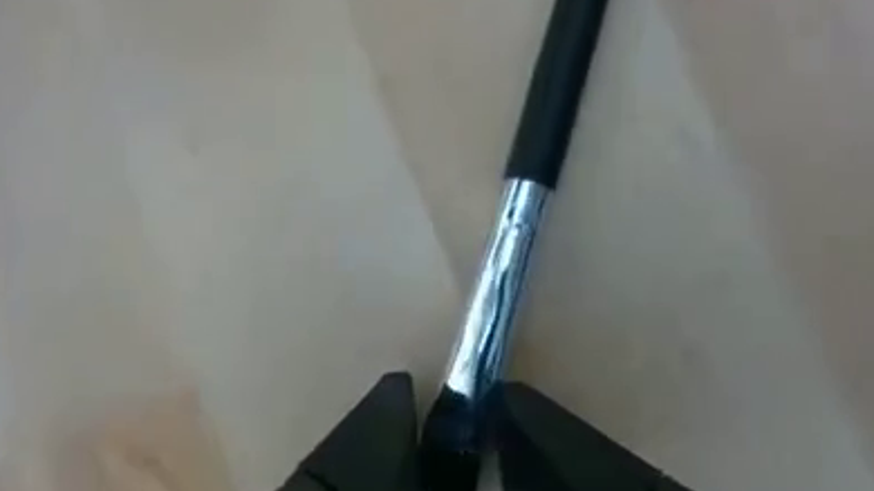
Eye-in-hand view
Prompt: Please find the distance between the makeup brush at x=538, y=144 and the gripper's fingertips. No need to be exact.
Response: approximately 5 cm

